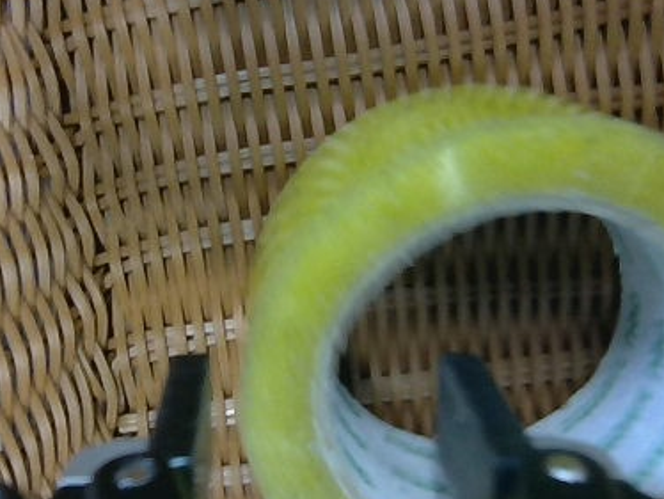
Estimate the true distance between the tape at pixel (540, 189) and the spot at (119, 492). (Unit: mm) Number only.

87

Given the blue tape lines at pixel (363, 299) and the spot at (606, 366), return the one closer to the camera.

can't see any blue tape lines

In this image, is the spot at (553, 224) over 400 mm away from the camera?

no

